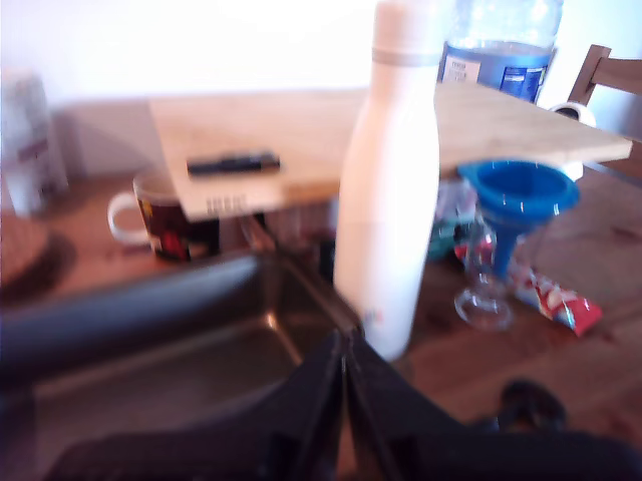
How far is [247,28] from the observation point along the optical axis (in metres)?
0.615

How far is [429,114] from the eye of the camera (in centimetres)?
28.8

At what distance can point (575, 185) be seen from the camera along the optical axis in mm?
358

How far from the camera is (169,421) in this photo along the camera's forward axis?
332 millimetres

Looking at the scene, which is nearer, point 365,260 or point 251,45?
point 365,260

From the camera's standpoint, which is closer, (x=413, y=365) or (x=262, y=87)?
(x=413, y=365)

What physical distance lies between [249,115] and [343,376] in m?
0.426

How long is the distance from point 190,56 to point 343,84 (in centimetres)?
23.1

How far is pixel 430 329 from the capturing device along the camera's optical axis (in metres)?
0.439

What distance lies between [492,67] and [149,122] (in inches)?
18.94

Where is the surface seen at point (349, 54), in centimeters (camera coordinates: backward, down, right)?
(-69.0, -29.7, 2.6)

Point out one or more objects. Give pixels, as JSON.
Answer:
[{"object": "water bottle", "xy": [390, 199]}]

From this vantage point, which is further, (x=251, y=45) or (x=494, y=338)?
(x=251, y=45)

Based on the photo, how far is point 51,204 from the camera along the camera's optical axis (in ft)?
1.908

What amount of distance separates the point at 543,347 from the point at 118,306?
1.213 feet

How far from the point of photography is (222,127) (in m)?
0.456

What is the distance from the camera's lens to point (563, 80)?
2.955 feet

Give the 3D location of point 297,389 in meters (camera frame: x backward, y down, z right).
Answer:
(-0.095, 0.029, -0.007)
